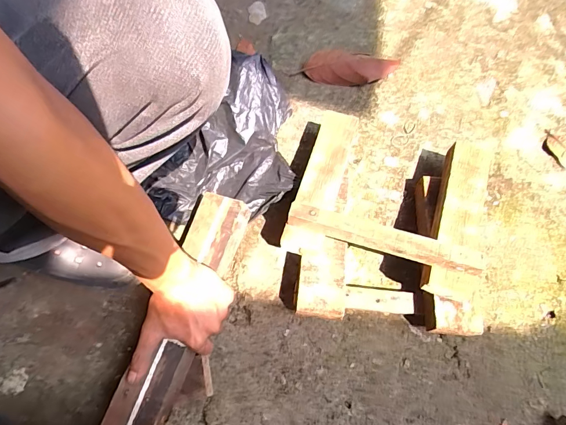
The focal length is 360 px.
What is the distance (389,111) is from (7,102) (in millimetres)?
549

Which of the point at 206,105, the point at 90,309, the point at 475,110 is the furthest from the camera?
the point at 475,110

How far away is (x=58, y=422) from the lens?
478mm

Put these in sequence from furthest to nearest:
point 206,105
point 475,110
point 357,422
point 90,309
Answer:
point 475,110 > point 90,309 > point 357,422 > point 206,105

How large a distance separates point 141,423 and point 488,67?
76.3 centimetres

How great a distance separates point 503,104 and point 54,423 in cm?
83.7

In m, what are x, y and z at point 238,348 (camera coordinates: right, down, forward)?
(-0.062, 0.190, 0.504)

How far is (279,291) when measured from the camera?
1.745 feet

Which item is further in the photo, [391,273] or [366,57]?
[366,57]

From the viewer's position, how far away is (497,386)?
0.487 m

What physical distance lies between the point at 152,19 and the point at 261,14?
53.8cm

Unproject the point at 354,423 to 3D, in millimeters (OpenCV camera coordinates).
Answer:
(95, 279, 477)

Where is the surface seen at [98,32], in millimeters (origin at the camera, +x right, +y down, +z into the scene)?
(-113, -110, 220)

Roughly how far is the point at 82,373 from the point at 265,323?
25.9 cm

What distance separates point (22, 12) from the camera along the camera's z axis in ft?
0.744

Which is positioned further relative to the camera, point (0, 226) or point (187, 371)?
point (187, 371)

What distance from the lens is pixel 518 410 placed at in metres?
0.477

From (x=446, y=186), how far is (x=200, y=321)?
362mm

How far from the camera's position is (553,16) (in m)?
0.681

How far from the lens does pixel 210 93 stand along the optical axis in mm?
269

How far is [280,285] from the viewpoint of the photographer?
545 millimetres

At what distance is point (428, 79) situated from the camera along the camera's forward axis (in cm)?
64.1
